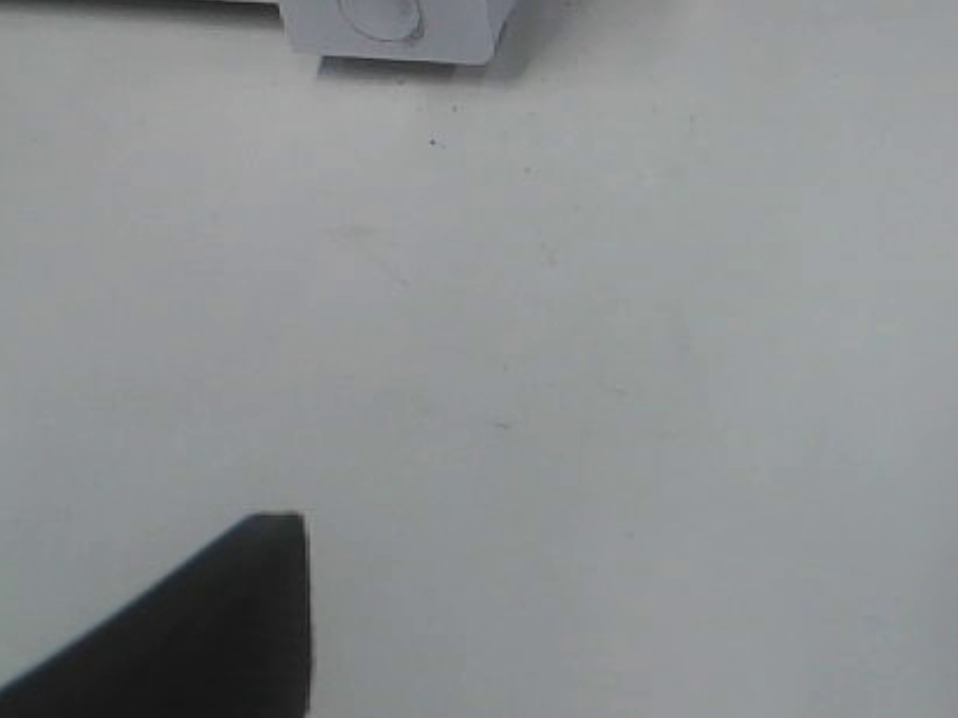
1. Lateral offset direction of the round button at (376, 3) relative to the TCP: left or right?
[A] left
[B] right
[A] left
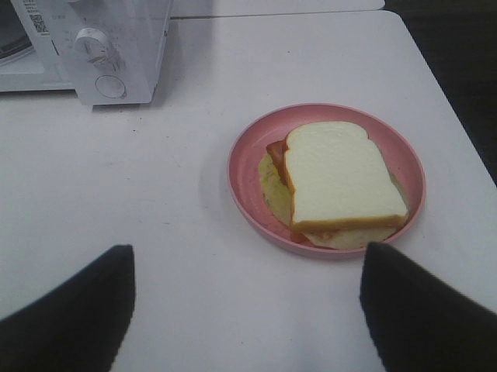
2. Lateral offset direction of the pink plate at (269, 128) relative to the TCP: left or right?
[A] left
[B] right
[B] right
